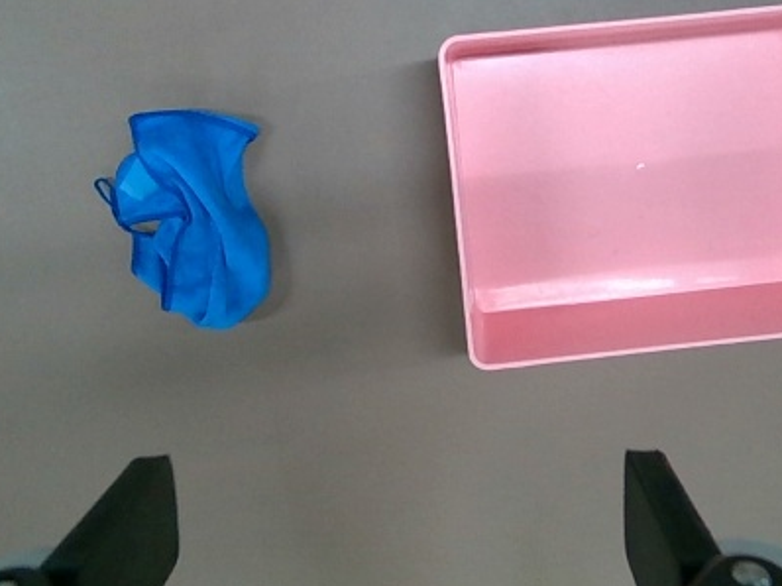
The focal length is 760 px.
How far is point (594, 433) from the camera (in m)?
0.672
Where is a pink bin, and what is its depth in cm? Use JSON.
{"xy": [674, 181], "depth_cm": 63.4}
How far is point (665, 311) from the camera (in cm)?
61.5
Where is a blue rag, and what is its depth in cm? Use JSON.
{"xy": [177, 195], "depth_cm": 61.6}
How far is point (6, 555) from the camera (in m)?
0.682
